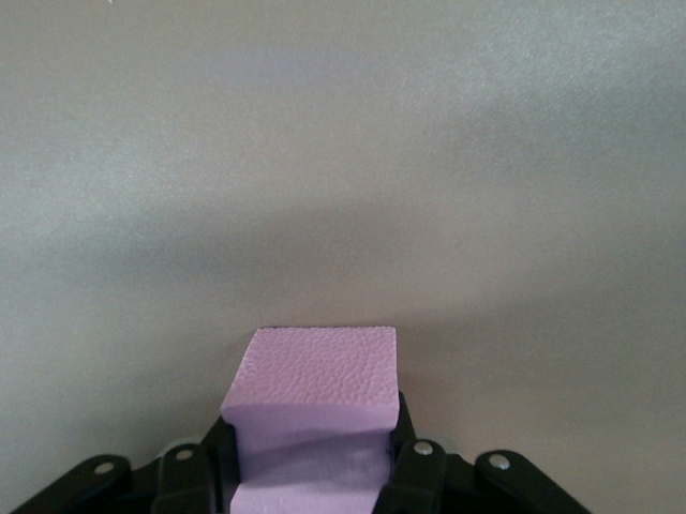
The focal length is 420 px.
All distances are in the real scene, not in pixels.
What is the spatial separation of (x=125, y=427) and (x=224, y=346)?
70 millimetres

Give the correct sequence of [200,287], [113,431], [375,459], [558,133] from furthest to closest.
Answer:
[113,431]
[200,287]
[558,133]
[375,459]

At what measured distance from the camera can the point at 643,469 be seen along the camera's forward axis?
18.7 centimetres

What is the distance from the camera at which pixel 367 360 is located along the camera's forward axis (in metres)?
0.149

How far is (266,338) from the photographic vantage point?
166 millimetres

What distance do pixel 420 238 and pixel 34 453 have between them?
22.2 centimetres

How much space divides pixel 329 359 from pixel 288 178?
73 millimetres

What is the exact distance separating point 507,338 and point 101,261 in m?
0.180

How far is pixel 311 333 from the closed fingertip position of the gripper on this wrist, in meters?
0.030

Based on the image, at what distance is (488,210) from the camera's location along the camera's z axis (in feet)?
0.540

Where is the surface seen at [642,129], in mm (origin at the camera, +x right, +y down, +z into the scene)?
(111, -49, 154)

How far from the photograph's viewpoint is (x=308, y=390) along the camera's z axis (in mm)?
133

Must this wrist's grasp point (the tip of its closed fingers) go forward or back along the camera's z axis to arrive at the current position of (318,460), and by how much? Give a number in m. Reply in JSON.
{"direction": "back", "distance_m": 0.033}

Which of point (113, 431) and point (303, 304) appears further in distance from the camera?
point (113, 431)

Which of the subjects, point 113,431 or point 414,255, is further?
point 113,431

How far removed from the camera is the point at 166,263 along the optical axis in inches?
7.09

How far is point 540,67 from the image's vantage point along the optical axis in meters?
0.151

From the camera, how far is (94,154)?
0.561ft

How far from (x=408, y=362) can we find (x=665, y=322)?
0.107m

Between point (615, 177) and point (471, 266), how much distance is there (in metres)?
0.064

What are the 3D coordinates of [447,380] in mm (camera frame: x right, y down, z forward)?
(45, 54, 184)

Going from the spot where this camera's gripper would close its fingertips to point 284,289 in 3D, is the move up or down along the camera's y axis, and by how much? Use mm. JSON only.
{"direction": "up", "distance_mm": 46}

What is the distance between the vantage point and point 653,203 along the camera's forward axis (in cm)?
16.0

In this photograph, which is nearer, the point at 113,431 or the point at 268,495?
the point at 268,495

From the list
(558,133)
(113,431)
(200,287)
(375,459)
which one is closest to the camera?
(375,459)

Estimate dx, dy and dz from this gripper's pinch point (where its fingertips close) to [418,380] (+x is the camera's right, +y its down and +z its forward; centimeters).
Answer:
(4.3, -0.5, 2.1)

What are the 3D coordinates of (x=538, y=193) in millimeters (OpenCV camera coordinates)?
(76, -26, 162)
